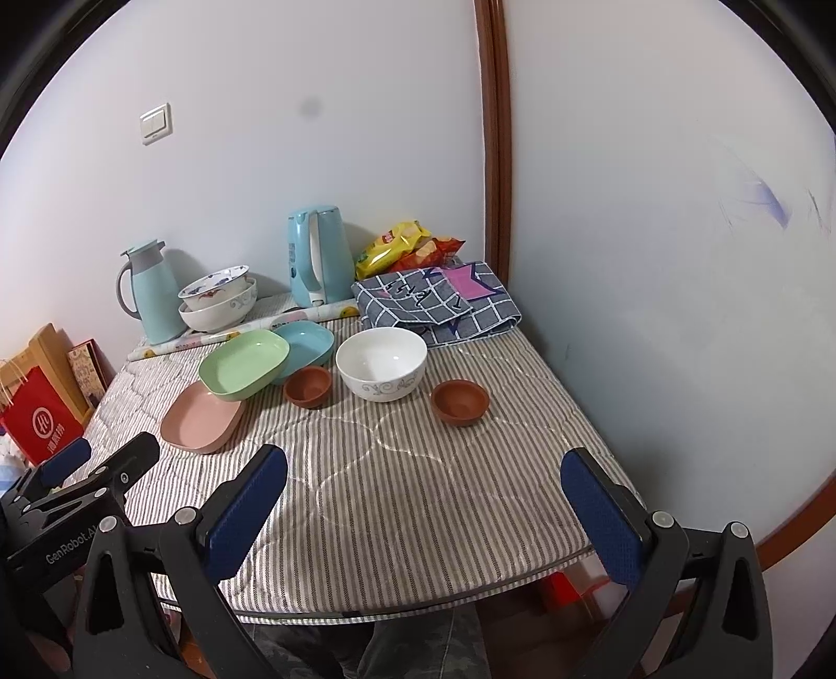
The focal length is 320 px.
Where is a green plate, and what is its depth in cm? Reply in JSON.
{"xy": [245, 364], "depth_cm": 45.5}
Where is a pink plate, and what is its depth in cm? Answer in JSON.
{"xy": [198, 423], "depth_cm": 39.2}
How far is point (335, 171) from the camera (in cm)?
61.7
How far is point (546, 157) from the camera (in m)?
0.509
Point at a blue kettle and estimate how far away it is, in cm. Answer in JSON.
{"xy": [320, 255], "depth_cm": 57.7}
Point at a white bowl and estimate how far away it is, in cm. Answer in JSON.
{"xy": [381, 364], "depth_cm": 46.2}
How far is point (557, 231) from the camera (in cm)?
55.3
